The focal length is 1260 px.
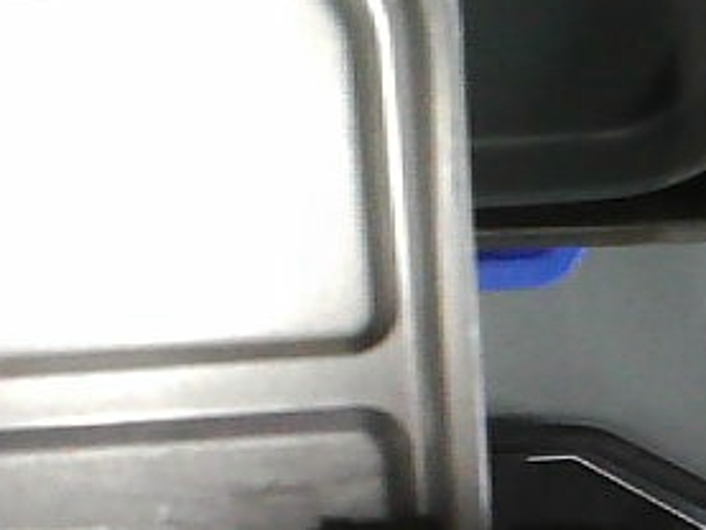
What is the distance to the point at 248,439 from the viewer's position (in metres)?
0.12

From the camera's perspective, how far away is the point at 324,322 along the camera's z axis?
11.9cm

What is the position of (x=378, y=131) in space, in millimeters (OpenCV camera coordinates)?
(2, -12, 115)

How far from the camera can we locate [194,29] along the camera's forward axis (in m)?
0.12

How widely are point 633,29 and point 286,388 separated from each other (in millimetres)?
134

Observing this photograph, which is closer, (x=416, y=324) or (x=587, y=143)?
(x=416, y=324)

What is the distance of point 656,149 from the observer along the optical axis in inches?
8.70

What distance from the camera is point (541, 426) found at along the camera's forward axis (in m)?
1.01

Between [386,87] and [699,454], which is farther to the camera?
[699,454]

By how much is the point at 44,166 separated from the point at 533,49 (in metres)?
0.13

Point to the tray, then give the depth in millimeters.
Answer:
(29, 161), 119 millimeters

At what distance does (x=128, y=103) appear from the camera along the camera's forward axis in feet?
0.38

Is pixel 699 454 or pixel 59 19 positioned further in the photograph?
pixel 699 454

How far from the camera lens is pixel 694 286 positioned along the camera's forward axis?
3.178 feet

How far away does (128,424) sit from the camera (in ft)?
0.41

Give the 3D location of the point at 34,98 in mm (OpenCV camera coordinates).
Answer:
(-29, -15, 118)

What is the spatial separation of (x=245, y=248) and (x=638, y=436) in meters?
0.92
